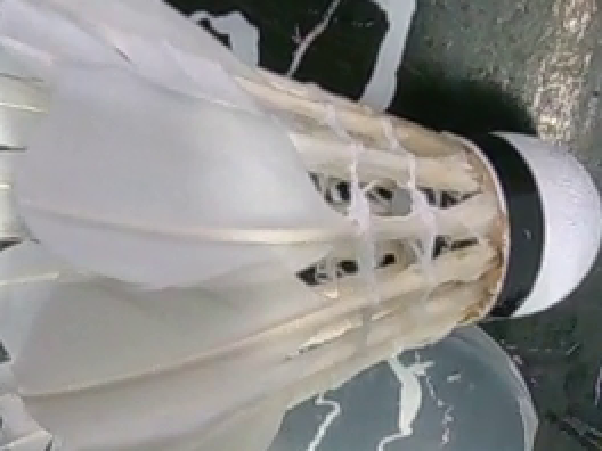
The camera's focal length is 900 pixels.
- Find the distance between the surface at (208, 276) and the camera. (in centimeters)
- 9.5 cm
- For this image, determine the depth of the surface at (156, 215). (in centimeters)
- 9.2 cm
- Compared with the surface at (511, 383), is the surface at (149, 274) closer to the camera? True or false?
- true
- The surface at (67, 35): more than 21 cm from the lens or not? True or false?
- false
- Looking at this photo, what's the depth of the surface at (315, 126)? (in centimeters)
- 10.6 cm
